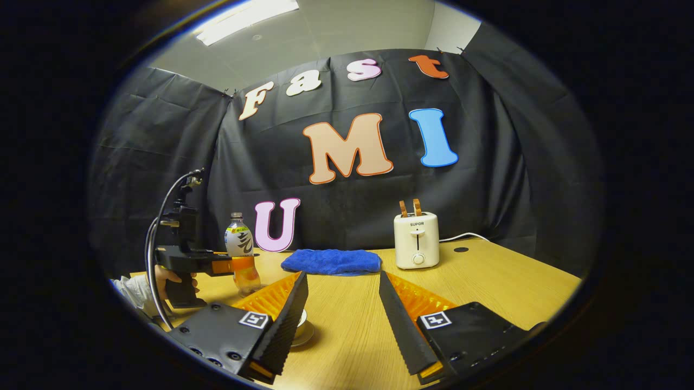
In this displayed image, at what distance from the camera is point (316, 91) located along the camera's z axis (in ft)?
2.864

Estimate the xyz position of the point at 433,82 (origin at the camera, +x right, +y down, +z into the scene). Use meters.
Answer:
(0.479, -0.758, 0.688)

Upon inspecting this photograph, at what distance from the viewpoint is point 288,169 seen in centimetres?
83.8

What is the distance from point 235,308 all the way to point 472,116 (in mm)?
1004

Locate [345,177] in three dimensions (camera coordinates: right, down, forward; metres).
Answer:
(-0.019, -0.107, 0.767)

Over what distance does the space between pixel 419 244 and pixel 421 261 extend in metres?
0.056

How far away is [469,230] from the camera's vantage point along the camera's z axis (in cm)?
60.6

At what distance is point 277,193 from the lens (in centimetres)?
84.6

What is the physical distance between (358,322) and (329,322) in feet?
0.164

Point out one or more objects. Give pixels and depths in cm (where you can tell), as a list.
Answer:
- ceiling light panel (246, 13)
- bottle (243, 254): 31.1 cm
- teacup (301, 331)

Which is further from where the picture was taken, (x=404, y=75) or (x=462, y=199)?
(x=404, y=75)

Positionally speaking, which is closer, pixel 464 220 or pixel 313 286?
pixel 313 286

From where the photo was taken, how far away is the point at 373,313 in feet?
0.820

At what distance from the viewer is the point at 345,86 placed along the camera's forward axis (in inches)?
32.77

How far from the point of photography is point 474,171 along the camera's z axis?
1.938 feet

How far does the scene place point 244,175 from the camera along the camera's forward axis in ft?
2.939

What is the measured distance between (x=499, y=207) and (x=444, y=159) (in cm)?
34.7

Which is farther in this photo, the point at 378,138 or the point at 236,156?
the point at 236,156
